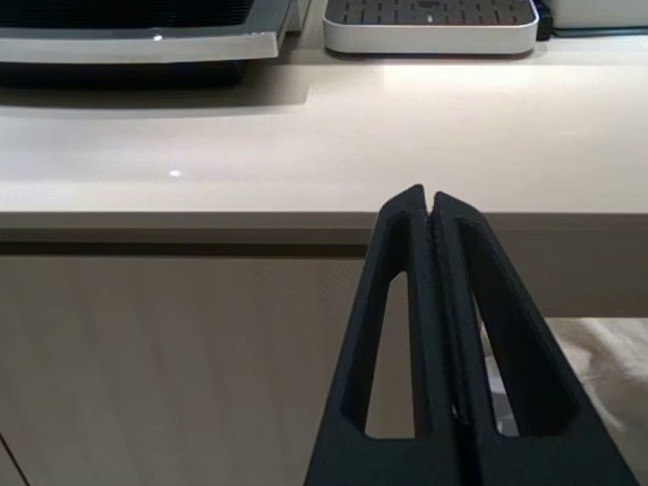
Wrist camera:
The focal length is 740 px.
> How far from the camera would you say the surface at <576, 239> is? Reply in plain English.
The distance between the lens and the surface at <576, 239> is 473 mm.
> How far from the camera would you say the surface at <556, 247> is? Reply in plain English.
The distance between the lens and the surface at <556, 247> is 479 mm.
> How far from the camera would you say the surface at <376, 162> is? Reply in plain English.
The distance between the lens and the surface at <376, 162> is 512 mm.
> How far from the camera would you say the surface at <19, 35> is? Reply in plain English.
The distance between the lens and the surface at <19, 35> is 560 mm.
